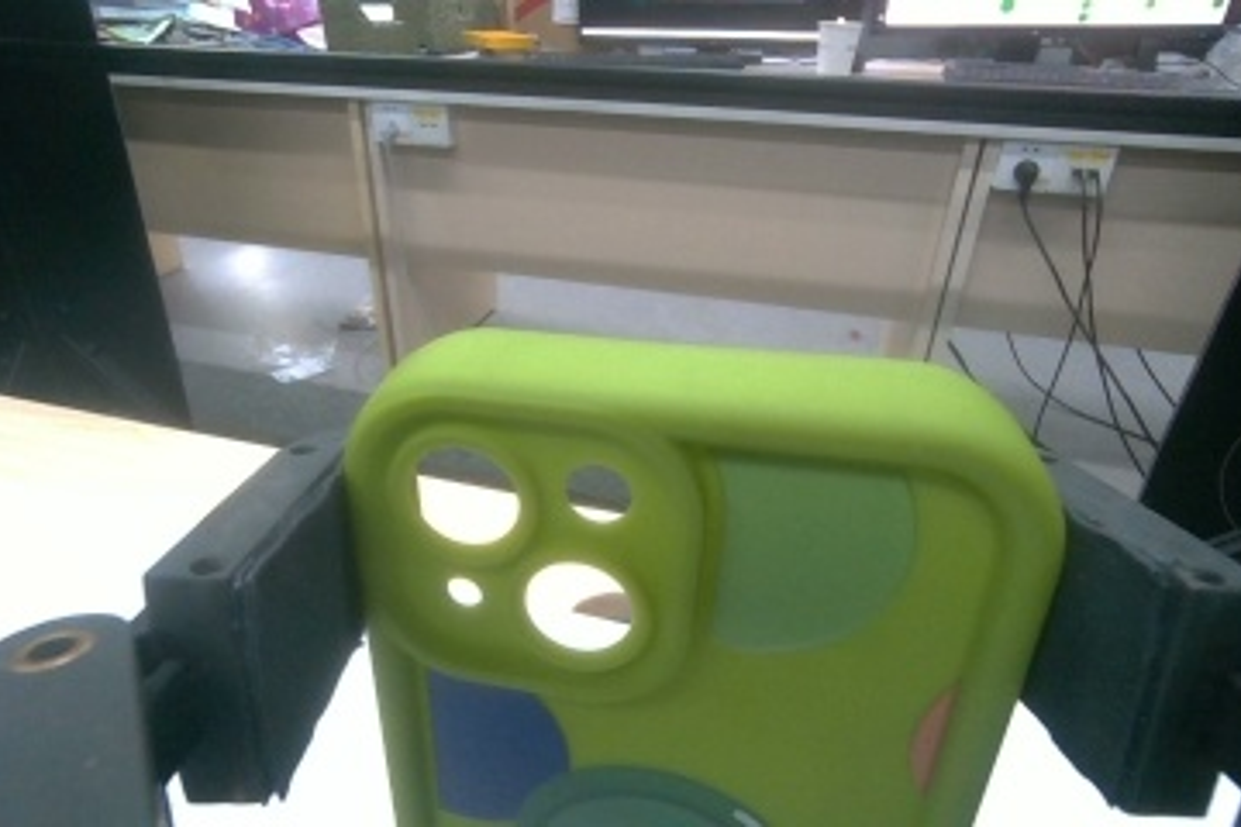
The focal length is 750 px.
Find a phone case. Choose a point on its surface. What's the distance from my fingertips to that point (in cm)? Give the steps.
Where the fingertips would meet: at (648, 472), depth ≈ 11.2 cm
Phone case: at (725, 649), depth ≈ 8.6 cm
Forward = object depth - fingertip depth = 8.6 - 11.2 = -2.6 cm
Right of the fingertips ≈ 0.7 cm
Down from the fingertips ≈ 1.8 cm
Straight-line distance = √(forward² + right² + down²) = √((-2.6)² + 0.7² + 1.8²) = 3.2 cm
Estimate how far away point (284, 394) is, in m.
1.794
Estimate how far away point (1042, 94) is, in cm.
97.6
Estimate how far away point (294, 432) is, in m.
1.652
